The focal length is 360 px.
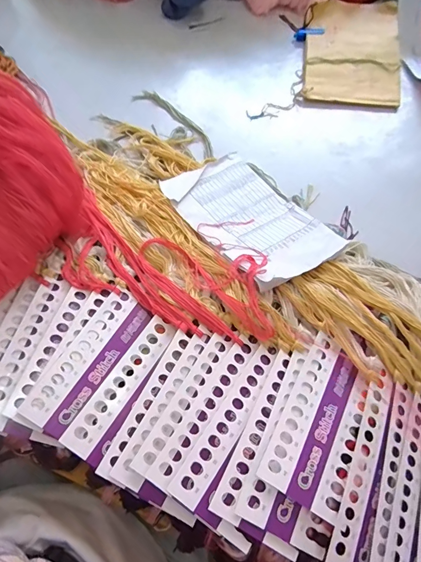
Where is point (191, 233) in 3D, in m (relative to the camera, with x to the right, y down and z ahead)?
(-0.023, -0.054, 0.420)

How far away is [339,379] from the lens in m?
0.355

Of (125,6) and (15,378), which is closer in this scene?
(15,378)

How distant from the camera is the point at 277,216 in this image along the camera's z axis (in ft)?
1.524

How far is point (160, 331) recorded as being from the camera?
14.40 inches

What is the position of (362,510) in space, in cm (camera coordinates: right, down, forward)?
(12.9, 19.5, 29.4)

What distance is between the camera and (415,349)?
372 millimetres

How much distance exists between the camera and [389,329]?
367mm

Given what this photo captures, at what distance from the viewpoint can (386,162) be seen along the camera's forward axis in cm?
53.1

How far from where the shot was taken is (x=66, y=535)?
1.062ft

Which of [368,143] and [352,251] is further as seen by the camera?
[368,143]

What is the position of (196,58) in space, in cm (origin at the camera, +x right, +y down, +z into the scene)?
(-2.5, -38.4, 64.7)

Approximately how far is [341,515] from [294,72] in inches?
24.47

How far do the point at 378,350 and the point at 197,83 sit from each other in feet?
1.627

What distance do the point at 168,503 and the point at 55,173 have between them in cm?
32.3

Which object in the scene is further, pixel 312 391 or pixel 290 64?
pixel 290 64

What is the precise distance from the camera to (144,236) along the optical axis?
0.418m

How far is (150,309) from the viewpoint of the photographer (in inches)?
14.62

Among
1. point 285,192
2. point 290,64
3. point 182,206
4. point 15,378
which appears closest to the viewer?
point 15,378

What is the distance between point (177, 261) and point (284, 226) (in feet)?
0.469

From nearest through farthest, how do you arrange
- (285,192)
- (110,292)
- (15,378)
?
(15,378), (110,292), (285,192)

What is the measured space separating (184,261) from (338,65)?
0.448m

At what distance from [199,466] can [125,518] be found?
172 millimetres
